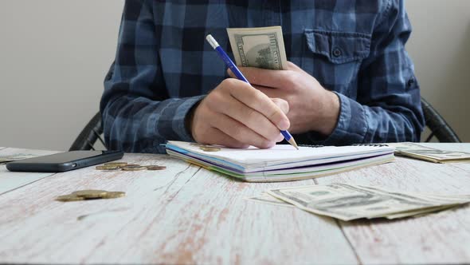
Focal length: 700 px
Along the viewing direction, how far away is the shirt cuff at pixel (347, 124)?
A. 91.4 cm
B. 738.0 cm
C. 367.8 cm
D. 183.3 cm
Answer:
A
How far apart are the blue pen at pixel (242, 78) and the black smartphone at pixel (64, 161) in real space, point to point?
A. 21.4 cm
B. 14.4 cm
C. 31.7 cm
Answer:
A
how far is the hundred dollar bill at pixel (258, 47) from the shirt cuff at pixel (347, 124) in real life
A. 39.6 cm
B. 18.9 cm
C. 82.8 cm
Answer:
B
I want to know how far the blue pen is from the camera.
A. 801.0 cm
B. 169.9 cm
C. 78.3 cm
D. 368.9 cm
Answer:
C
